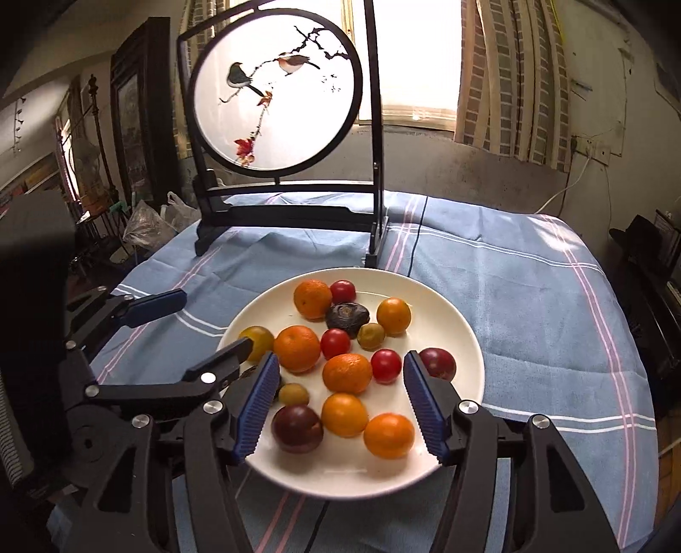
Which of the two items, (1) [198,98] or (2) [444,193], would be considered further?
(2) [444,193]

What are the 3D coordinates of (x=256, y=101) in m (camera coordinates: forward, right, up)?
(0.314, -0.134, 0.293)

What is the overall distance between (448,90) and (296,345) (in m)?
1.046

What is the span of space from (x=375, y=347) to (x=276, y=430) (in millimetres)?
126

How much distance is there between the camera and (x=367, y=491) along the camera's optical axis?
139 millimetres

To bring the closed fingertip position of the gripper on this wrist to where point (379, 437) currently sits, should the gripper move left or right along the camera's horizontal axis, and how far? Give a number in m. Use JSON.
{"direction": "right", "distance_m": 0.026}

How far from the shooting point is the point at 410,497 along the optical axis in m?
0.152

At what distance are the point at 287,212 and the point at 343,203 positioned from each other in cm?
15.7

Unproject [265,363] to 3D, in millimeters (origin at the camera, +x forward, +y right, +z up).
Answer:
(111, -35, -33)

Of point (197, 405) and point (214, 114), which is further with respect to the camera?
point (214, 114)

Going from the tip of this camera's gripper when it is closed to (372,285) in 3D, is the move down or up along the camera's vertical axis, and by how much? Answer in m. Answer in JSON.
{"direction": "up", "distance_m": 0.042}

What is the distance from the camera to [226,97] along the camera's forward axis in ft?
1.013

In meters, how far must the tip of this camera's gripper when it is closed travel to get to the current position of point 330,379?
0.091

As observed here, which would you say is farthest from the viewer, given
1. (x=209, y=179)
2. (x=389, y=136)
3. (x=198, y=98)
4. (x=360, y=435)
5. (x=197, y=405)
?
(x=389, y=136)

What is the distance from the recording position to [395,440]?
0.163m

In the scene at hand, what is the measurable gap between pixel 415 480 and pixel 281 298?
0.780 feet

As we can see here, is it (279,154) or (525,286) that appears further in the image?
(279,154)

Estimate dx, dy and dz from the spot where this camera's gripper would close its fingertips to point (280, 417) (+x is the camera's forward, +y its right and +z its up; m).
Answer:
(0.048, -0.048, -0.059)

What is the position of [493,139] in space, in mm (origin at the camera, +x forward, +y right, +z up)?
(621, 473, 471)

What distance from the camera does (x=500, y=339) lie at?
26.4 centimetres

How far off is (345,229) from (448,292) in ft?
0.631

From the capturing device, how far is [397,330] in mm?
265

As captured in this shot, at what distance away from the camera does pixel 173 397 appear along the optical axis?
0.092m

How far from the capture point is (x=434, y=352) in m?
0.215

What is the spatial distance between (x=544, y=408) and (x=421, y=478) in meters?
0.158

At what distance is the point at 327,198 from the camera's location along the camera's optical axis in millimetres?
571

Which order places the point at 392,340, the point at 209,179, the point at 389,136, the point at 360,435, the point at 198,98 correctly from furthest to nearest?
the point at 389,136, the point at 209,179, the point at 198,98, the point at 392,340, the point at 360,435
